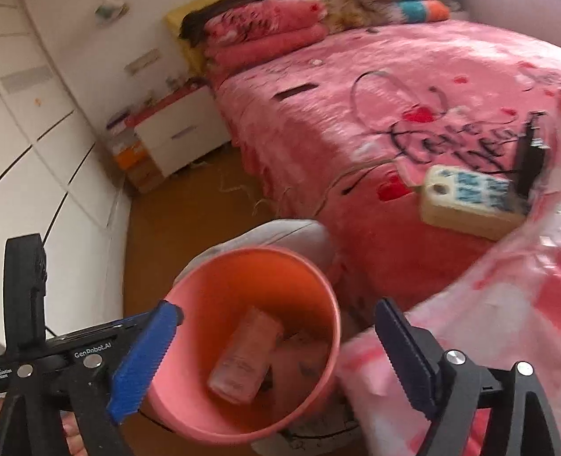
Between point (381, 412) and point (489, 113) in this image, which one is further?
point (489, 113)

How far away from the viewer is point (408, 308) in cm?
29.8

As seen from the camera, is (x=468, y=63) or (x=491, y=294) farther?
(x=468, y=63)

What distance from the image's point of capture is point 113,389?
60 millimetres

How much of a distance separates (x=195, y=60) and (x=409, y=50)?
1.260 meters

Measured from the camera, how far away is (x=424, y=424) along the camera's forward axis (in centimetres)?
10.1

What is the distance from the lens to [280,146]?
63.1 cm

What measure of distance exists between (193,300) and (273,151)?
467mm

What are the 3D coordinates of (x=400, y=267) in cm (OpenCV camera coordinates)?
(14.7, 4.9, 31.2)

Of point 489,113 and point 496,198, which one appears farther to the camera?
point 489,113

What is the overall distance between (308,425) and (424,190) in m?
0.374

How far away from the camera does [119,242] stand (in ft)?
4.337

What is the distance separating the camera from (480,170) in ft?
1.041

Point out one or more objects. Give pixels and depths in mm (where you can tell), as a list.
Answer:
- packet (245, 357): 328 mm
- pink checked cloth (543, 335)

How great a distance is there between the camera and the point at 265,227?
0.385 meters

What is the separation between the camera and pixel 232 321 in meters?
0.365

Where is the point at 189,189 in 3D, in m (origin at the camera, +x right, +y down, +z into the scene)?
(-0.509, -0.219, 1.476)

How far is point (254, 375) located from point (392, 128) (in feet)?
1.531
